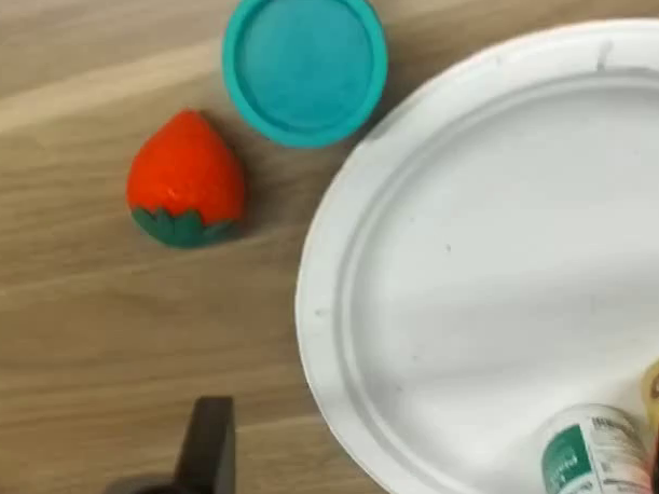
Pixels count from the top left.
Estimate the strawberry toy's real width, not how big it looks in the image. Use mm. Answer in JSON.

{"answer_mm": 44}

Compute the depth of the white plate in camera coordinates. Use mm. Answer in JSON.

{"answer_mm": 293}

